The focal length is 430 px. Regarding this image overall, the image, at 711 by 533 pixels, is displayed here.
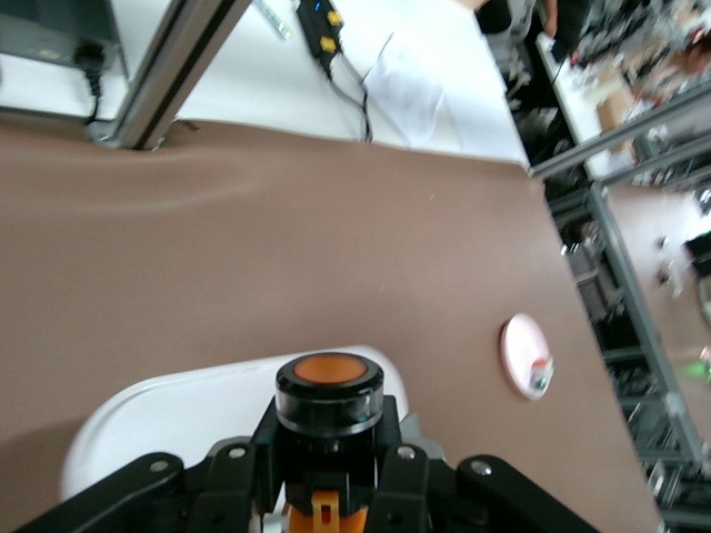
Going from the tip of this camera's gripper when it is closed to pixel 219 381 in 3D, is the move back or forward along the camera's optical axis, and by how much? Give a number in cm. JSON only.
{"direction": "forward", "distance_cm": 19.0}

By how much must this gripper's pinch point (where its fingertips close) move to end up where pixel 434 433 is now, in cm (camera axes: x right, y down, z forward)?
(13.8, 21.0, 55.6)

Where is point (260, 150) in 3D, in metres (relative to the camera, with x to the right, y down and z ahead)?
(-0.149, -0.184, 0.652)

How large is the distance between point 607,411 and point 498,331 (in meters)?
0.526

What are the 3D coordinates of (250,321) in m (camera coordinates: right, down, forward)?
(-0.141, 0.065, 0.560)

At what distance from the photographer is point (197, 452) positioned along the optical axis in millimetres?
326

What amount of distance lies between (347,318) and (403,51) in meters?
0.711

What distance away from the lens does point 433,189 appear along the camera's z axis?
0.936 m

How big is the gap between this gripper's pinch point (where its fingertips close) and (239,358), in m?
0.398

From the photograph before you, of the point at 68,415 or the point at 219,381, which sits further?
the point at 68,415

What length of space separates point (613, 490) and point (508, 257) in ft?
2.139

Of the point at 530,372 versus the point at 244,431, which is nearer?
the point at 244,431

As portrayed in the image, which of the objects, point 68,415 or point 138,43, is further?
point 138,43

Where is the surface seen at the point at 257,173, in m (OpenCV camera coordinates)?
(-0.151, -0.144, 0.636)

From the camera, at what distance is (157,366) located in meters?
0.470

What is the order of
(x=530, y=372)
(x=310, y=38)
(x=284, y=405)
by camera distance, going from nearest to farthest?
(x=284, y=405) < (x=310, y=38) < (x=530, y=372)

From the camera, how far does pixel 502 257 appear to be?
1055mm

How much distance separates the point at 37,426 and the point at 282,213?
0.387 metres

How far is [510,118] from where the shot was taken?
4.375 ft

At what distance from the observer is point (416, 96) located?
1004 mm

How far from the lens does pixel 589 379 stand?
117.3cm

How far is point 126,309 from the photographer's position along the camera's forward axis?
1.531 ft

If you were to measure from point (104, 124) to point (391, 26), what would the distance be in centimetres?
77.8

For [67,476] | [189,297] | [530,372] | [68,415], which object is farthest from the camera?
[530,372]

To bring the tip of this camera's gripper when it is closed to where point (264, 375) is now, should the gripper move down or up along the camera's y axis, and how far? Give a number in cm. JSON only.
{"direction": "down", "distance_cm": 3.1}

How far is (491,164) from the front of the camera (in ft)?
3.807

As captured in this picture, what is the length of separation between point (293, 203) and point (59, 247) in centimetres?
31.7
